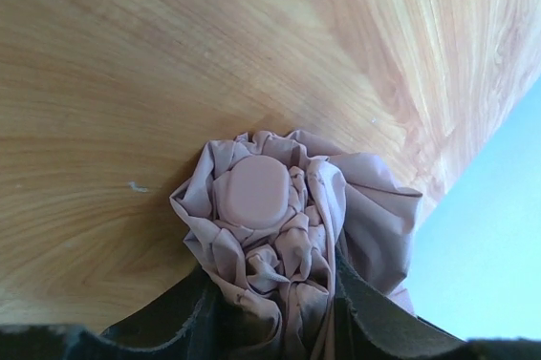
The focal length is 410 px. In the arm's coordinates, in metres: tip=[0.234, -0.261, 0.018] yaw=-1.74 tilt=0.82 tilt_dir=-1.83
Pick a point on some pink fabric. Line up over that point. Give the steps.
Pink fabric: pixel (349, 214)
Where the gripper would land: (246, 223)
Gap right in the picture ~ 0.017 m
Gap up in the picture ~ 0.021 m
Picture right, in the arm's axes = (cos(yaw), sin(yaw)) = (cos(-1.74), sin(-1.74)) = (-0.168, -0.986)
Picture up, in the arm's axes = (-sin(yaw), cos(yaw)) = (0.986, -0.168)
Move = gap right * picture right + gap up * picture up = 0.017 * (-0.168, -0.986) + 0.021 * (0.986, -0.168) = (0.018, -0.020) m
Goal = tip + move = (0.234, -0.261) + (0.018, -0.020) = (0.252, -0.281) m
Length of the move = sqrt(0.018**2 + (-0.020)**2) = 0.027 m
Lined up already (within 0.02 m)? 0.027 >= 0.02, so no
